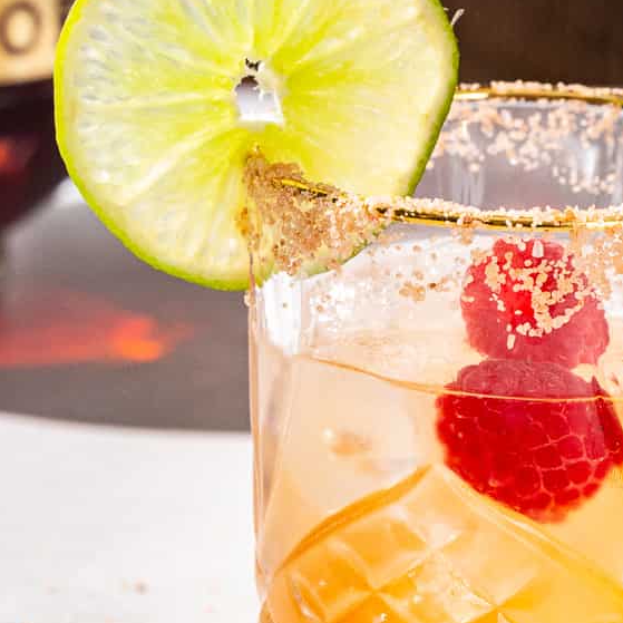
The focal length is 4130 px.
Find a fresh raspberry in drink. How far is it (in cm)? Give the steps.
Position in the image: (529, 435)
Edges: (435, 402), (620, 466)
Size in pixels = √((620 − 435)² + (466 − 402)²) = 196 px
Physical size ≈ 2.7 cm
Depth = focal length × physical size / size in pixels = 4130 × 2.7 / 196 = 56.9 cm
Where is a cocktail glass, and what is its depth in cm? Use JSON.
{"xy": [525, 483], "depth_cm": 57.4}
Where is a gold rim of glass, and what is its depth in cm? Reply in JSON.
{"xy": [595, 215], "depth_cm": 56.4}
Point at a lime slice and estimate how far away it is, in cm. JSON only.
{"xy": [246, 69], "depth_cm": 59.7}
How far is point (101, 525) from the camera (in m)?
0.712
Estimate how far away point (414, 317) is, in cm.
57.8
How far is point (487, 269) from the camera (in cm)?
56.7
